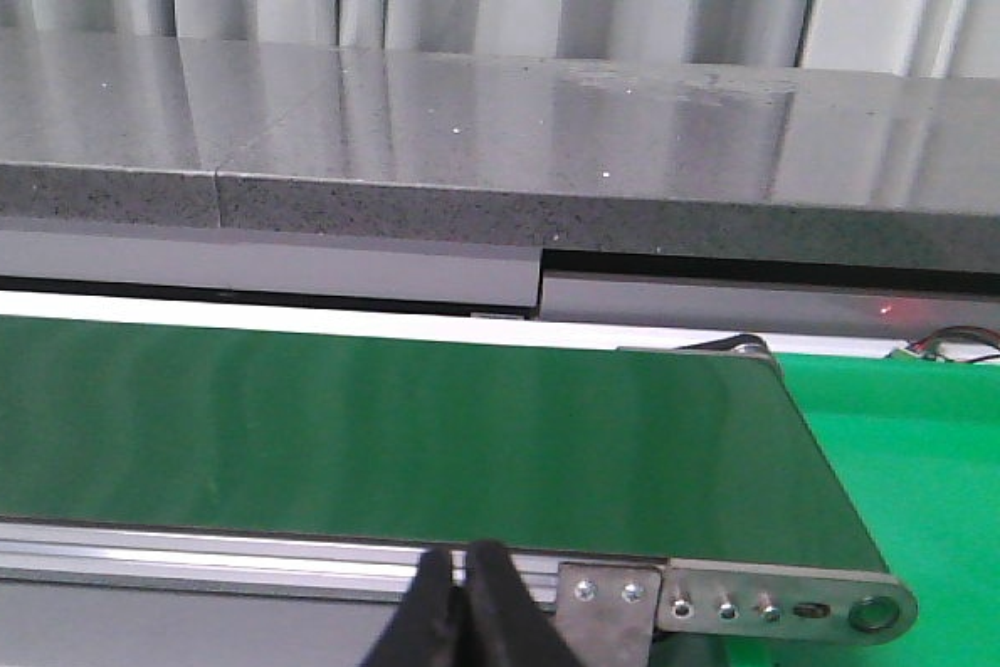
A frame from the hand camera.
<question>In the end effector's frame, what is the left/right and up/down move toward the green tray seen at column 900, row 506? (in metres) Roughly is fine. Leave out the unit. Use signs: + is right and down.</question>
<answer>[+0.21, +0.13]</answer>
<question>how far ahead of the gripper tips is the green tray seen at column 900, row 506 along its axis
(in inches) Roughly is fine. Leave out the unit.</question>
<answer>11</answer>
